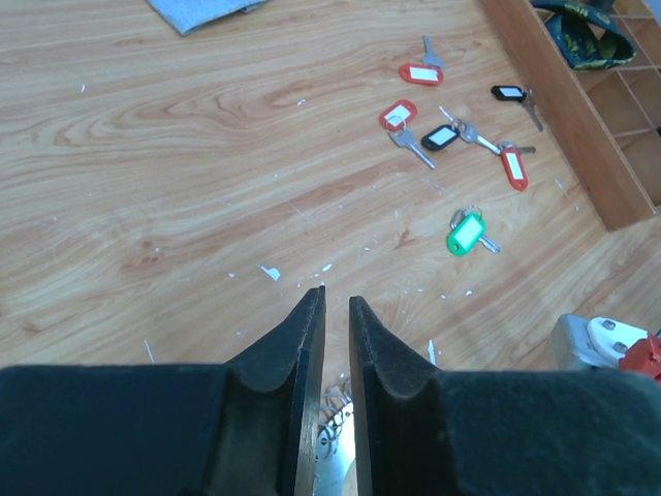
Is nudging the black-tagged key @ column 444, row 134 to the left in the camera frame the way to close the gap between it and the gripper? Yes.
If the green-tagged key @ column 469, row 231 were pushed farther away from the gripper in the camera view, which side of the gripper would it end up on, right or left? Right.
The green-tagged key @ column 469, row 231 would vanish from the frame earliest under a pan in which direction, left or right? Left.
